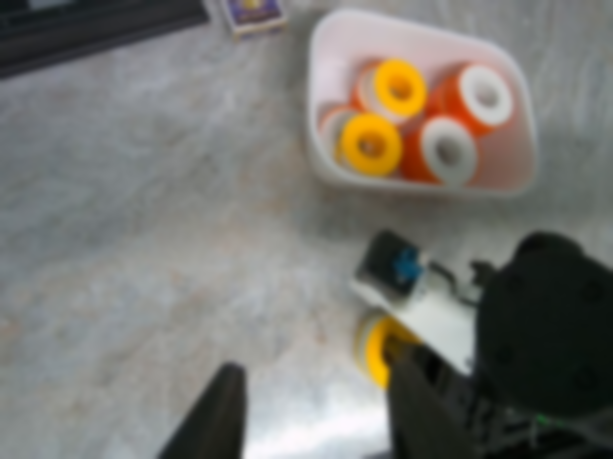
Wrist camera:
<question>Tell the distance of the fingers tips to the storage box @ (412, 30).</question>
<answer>roughly 33.7 cm</answer>
